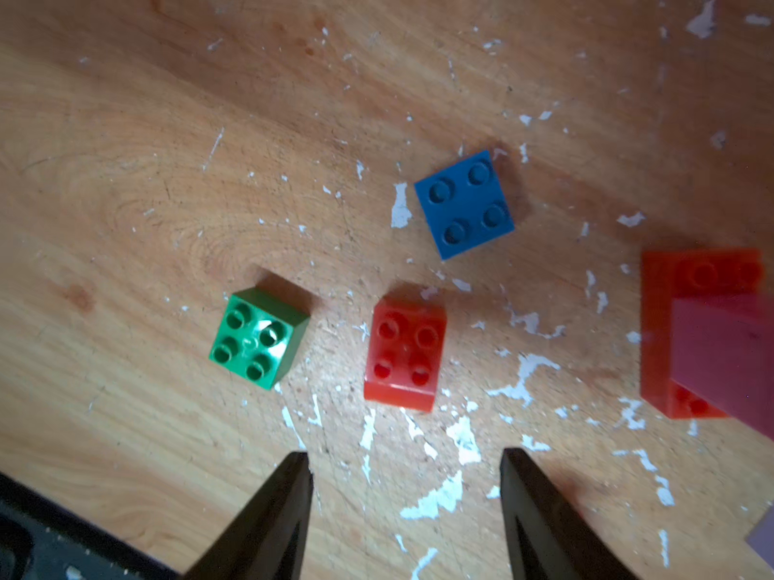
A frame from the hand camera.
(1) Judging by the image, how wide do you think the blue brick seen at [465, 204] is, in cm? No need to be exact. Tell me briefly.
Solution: About 3 cm, judging by the image.
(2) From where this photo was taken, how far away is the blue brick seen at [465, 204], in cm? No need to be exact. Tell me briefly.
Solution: 13 cm or so.
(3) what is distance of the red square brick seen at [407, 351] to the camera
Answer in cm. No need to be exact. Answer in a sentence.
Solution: The depth is 14 cm.
